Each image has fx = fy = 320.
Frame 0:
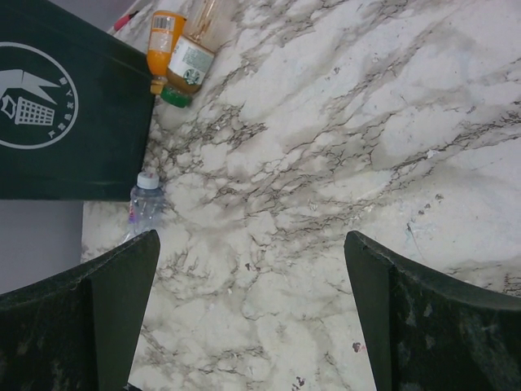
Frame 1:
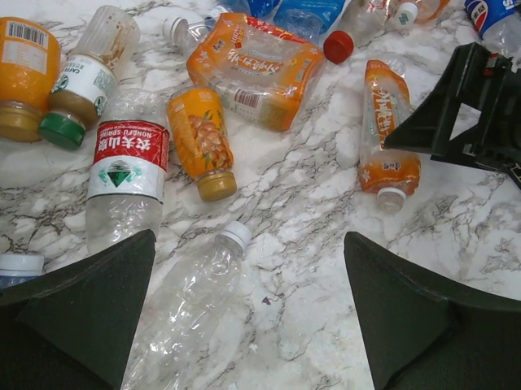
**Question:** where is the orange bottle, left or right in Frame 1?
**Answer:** Left

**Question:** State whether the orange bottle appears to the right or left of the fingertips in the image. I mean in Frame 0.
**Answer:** Left

